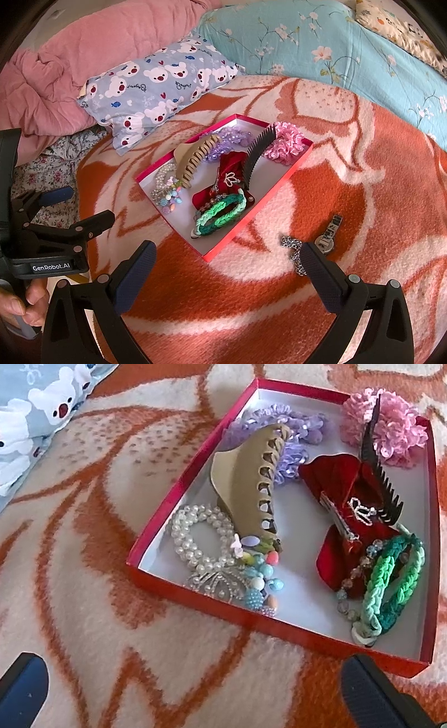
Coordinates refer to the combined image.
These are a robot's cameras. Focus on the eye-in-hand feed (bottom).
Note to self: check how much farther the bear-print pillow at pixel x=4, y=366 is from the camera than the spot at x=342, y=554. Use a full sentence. The distance from the camera to the bear-print pillow at pixel x=4, y=366 exceeds that to the spot at x=342, y=554 by 4.3 centimetres.
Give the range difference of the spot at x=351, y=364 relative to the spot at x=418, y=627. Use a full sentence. Relative to the spot at x=418, y=627, the spot at x=351, y=364 is further back by 22.3 centimetres.
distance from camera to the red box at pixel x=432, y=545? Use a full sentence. The red box at pixel x=432, y=545 lies at roughly 24.3 centimetres from the camera.
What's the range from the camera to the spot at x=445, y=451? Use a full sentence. The camera sees the spot at x=445, y=451 at a depth of 34.8 centimetres.
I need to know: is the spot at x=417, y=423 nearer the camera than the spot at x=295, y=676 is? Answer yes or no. no
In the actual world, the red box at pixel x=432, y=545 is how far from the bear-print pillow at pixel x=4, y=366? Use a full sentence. The direct distance between the red box at pixel x=432, y=545 and the bear-print pillow at pixel x=4, y=366 works out to 44.3 centimetres.
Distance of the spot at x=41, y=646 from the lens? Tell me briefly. The scene depth at the spot at x=41, y=646 is 23.3 centimetres.
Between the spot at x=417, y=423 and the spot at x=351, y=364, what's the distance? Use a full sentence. The estimated distance from the spot at x=351, y=364 to the spot at x=417, y=423 is 15.9 centimetres.
